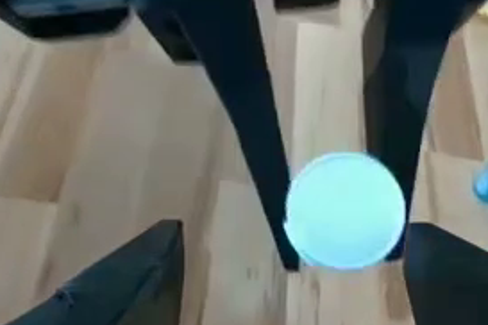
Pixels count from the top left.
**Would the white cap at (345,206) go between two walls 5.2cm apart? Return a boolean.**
True

